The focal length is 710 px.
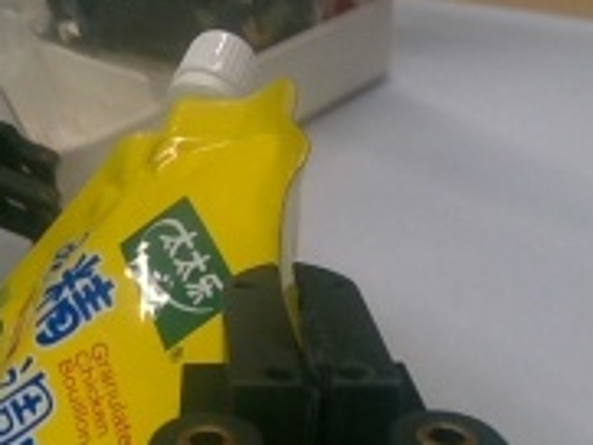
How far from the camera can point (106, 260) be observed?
13.7 centimetres

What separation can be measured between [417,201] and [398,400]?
249 mm

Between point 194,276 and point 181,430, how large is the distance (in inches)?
2.19

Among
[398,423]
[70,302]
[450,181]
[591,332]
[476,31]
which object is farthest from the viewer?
[476,31]

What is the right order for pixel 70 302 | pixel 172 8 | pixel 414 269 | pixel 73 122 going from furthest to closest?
pixel 73 122, pixel 172 8, pixel 414 269, pixel 70 302

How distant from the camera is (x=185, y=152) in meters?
0.153

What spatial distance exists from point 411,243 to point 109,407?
0.665 feet

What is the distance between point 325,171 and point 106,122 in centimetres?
12.2

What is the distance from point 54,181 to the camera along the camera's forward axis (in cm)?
26.7

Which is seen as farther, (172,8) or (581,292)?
(172,8)

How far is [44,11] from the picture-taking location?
1.315ft

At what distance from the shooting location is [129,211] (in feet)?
0.478

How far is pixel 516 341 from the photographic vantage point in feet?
0.805

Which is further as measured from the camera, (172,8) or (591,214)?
(172,8)

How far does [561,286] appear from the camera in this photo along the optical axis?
265 millimetres

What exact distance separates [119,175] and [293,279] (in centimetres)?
6.6

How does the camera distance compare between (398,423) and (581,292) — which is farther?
(581,292)

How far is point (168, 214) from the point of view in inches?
5.47

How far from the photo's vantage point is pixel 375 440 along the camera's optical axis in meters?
0.078

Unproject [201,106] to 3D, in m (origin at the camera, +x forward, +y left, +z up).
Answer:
(0.167, 0.022, 0.027)

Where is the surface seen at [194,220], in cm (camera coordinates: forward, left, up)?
(13.4, 1.9, 0.0)

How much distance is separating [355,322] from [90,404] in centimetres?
5.0

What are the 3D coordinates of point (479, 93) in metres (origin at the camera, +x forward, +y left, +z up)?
(0.396, -0.096, 0.068)
